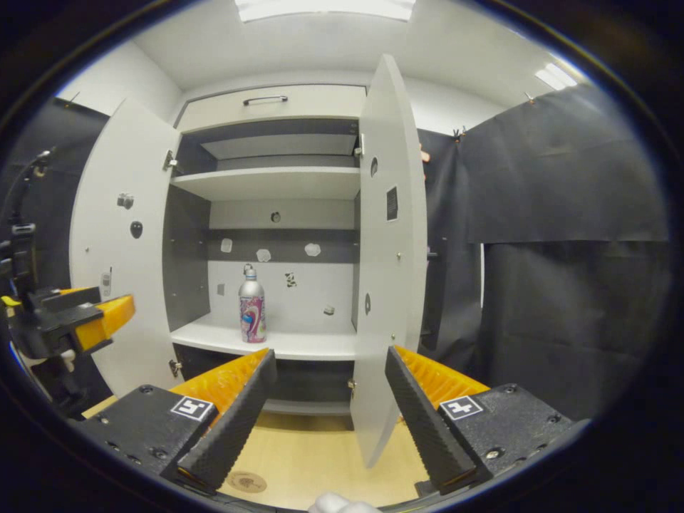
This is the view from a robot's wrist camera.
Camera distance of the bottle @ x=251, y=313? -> 47.0 cm.
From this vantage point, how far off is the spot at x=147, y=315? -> 33.1 cm.
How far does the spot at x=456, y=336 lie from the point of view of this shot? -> 97.2 cm.
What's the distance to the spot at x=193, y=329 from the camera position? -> 47.0 cm.
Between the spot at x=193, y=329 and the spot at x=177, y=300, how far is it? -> 9.7 cm.
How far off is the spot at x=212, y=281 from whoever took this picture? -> 64.0 cm.
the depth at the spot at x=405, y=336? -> 19.9 cm.
